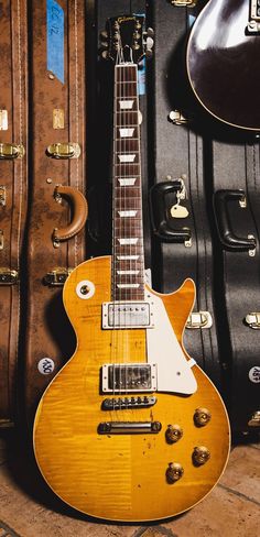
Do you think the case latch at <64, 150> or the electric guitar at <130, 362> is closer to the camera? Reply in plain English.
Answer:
the electric guitar
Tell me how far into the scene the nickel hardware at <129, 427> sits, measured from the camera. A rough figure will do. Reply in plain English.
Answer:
I'd say 40 inches.
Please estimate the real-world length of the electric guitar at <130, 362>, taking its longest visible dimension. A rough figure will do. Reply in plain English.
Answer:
Around 36 inches long.
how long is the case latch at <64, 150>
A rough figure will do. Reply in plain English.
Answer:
I make the case latch at <64, 150> about 3 inches.
